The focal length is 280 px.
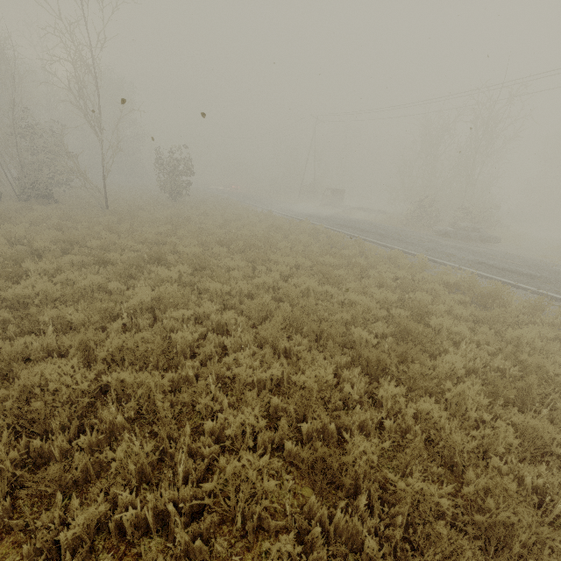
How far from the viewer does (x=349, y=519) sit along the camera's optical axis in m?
2.63

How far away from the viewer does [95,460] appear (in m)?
3.10

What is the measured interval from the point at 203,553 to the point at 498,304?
9.39 m

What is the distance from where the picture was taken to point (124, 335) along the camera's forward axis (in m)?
4.41

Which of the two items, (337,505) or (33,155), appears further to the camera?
(33,155)

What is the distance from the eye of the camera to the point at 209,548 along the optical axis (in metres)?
2.62

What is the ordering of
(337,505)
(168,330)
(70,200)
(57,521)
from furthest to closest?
(70,200) > (168,330) > (337,505) > (57,521)

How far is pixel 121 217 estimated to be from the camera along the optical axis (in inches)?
584

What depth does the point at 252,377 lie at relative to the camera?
4.45 meters

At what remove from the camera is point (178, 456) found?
3.01 metres

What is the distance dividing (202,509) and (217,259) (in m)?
8.20

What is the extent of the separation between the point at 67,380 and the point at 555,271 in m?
17.7

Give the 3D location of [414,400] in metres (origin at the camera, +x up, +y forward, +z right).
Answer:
(-1.81, 4.24, 2.02)

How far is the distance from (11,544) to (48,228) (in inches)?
513

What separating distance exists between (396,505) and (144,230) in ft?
45.8

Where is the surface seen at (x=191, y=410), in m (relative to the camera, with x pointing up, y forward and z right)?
(-1.88, 4.05, -1.28)

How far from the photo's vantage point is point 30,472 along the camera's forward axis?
3094 mm

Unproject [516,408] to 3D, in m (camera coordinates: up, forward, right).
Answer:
(-2.05, 4.48, 3.77)

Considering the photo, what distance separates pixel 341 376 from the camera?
4926 millimetres

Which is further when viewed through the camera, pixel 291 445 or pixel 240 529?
pixel 291 445

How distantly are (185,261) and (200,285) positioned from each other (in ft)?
6.15

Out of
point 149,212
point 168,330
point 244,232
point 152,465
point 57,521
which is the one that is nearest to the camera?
point 57,521

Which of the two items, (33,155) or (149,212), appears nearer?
(149,212)
